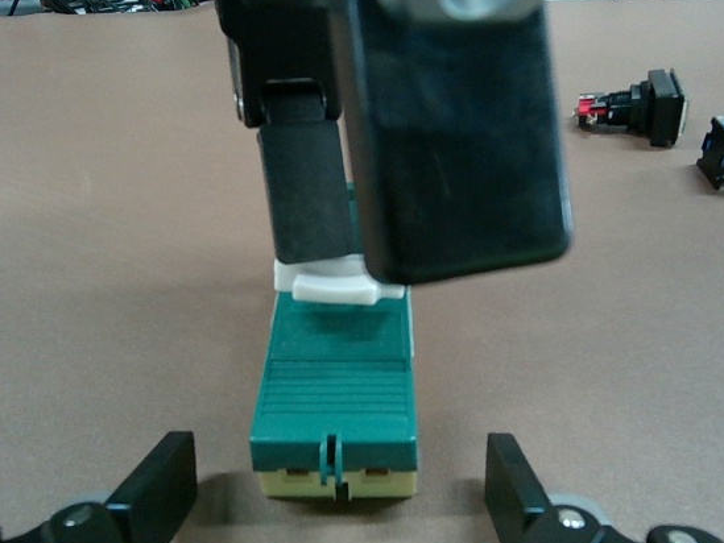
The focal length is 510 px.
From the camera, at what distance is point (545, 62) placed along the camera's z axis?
0.077 metres

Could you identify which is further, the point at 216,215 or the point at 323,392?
the point at 216,215

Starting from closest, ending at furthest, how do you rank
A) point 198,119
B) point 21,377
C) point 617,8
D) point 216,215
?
point 21,377 → point 216,215 → point 198,119 → point 617,8

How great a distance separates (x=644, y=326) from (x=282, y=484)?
148 millimetres

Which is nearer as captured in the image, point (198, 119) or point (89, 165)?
point (89, 165)

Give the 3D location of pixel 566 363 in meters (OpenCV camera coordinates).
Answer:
(0.074, 0.033, 0.183)

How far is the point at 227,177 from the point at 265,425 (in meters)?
0.198

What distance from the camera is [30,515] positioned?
14.5cm

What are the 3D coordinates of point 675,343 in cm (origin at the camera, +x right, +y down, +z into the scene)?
(11.8, 2.7, 18.8)

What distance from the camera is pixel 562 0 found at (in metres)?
0.647

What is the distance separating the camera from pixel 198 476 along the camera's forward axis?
0.153 metres

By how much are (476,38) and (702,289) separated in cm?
19.3

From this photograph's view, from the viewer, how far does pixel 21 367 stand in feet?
0.622

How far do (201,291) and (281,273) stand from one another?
0.078m

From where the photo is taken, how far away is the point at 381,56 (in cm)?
7.3

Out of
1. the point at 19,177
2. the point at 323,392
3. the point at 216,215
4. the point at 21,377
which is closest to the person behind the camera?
the point at 323,392

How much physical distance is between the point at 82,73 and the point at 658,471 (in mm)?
514

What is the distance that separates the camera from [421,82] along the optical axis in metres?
0.074

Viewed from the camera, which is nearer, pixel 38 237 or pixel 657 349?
pixel 657 349

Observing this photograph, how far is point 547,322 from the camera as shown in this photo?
19.9 cm

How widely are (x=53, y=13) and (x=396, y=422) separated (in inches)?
29.40

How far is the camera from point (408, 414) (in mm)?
135

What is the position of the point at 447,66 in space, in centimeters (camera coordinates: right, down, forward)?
(1.3, -3.0, 7.4)
